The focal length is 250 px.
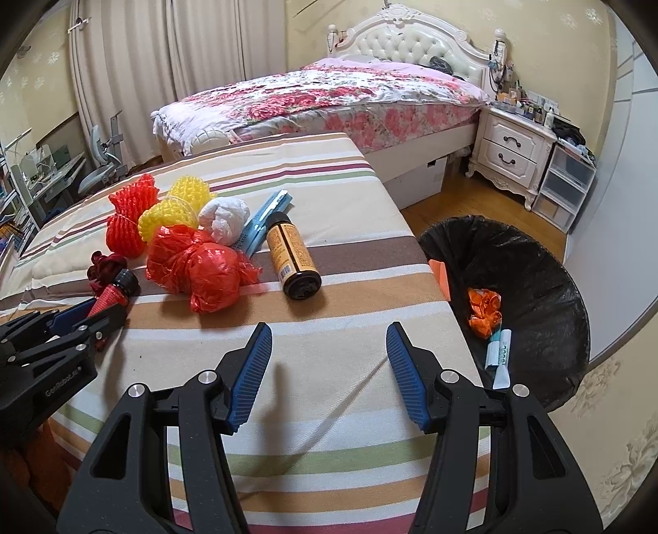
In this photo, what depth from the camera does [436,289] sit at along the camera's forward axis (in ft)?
0.508

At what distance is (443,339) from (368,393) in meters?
0.053

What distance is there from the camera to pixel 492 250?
32.8 centimetres

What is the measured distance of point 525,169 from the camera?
1.165 metres

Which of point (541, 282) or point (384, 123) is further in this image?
point (384, 123)

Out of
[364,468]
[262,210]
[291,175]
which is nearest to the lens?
[364,468]

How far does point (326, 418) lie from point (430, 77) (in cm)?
176.6

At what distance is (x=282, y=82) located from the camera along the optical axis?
108.5cm

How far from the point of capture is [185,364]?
126 millimetres

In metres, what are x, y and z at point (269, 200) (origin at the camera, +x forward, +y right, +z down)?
(0.213, -0.053, -0.057)

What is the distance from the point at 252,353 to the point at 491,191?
6.021ft

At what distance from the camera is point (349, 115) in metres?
0.691

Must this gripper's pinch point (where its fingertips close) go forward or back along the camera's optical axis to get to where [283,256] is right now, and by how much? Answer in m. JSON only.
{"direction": "forward", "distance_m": 0.023}

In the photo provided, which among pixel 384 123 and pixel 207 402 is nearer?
pixel 207 402

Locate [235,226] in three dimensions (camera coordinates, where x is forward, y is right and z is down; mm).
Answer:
(173, -68, -28)

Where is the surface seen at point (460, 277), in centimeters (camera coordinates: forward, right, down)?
(34.0, 19.3, 1.8)

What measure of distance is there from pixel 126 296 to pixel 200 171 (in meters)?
0.219

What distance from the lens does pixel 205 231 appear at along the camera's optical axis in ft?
0.556

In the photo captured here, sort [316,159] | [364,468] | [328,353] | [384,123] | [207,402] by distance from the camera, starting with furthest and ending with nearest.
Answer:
[384,123] → [316,159] → [328,353] → [364,468] → [207,402]

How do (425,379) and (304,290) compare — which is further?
(304,290)

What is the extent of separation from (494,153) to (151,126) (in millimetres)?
3118

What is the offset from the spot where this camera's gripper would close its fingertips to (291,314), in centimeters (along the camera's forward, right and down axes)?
(1.9, -2.4, -0.7)

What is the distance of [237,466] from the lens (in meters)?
0.088

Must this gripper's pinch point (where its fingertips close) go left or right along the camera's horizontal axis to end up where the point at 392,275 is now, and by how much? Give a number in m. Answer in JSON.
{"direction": "right", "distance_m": 0.040}

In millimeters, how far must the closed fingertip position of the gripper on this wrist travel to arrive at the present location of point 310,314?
24

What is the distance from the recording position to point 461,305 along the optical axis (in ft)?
1.067

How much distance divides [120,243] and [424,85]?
137.4 centimetres
